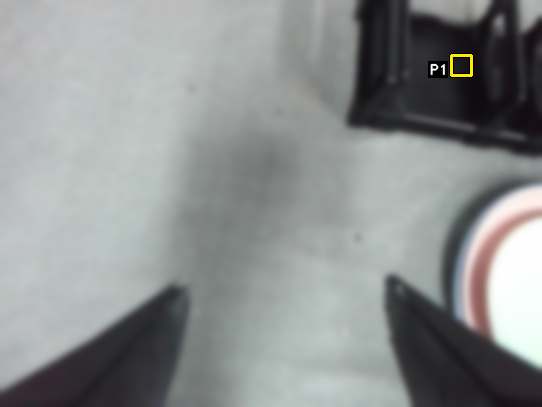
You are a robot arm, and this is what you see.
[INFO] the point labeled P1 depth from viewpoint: 384 mm
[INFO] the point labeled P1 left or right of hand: Right
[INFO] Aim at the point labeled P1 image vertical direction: Up
